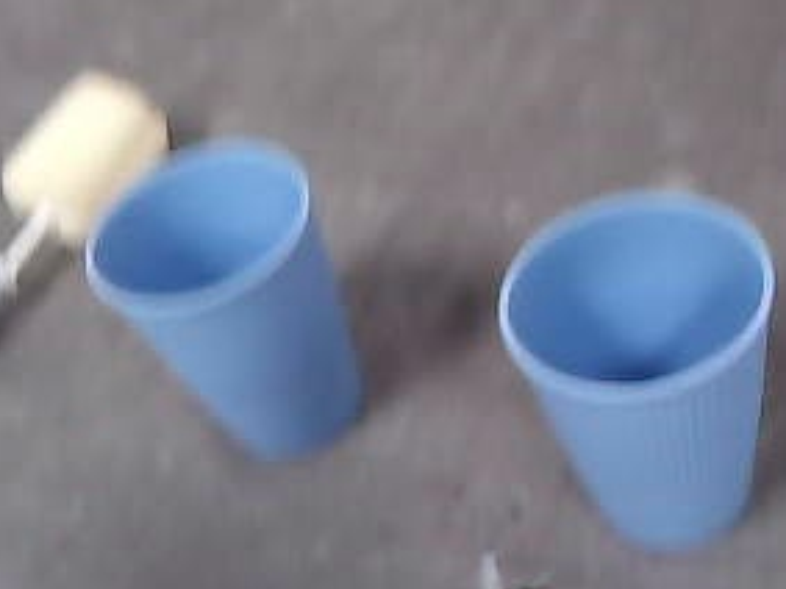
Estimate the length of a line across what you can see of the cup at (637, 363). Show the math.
True size ~ 12.1 cm
Edge pixels: (637, 193), (637, 543)
Apparent size = 543 - 193 = 350 px
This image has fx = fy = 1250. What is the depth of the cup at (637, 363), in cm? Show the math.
Distance = focal length * true size / apparent size = 1250 * 12.1 / 350 = 43.2 cm
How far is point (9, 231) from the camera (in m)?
0.640
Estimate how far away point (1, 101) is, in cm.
71.7
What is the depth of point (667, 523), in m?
0.423
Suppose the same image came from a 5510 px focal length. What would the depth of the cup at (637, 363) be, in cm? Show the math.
Distance = focal length * true size / apparent size = 5510 * 12.1 / 350 = 190.5 cm
